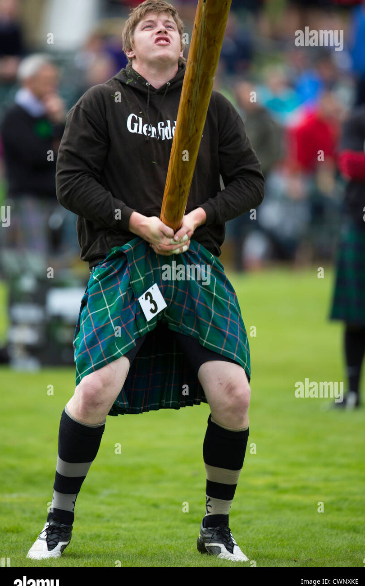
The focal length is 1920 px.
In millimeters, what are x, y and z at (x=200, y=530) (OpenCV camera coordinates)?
(59, 785, 6331)

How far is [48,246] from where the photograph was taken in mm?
15026

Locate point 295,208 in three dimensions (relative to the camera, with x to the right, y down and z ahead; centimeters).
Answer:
(144, -108, 2444)

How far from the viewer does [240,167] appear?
6219 mm

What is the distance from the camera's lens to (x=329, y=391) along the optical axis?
1240cm

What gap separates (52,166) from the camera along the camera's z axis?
48.6ft

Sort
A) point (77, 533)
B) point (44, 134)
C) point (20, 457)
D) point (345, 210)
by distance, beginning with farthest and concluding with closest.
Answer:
point (44, 134) → point (345, 210) → point (20, 457) → point (77, 533)

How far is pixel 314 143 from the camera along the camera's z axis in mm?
24108

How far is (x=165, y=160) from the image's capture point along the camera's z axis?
19.6 feet

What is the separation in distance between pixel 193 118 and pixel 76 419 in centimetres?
98

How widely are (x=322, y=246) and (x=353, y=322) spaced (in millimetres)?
13365

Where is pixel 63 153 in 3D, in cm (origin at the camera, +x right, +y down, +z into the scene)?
(-37, -43, 591)

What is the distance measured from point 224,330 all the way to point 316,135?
18.2 m

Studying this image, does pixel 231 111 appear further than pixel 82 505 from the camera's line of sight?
No

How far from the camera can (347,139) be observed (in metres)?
11.5

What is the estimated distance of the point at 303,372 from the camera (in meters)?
13.6

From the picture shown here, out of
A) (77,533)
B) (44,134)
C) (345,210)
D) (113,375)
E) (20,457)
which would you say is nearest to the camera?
(113,375)

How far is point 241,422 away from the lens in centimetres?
596

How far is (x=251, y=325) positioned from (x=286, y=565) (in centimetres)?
1109

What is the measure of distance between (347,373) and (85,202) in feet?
19.9

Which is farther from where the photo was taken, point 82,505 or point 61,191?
point 82,505

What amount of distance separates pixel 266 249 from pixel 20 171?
10.00 metres

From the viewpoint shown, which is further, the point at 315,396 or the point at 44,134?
the point at 44,134
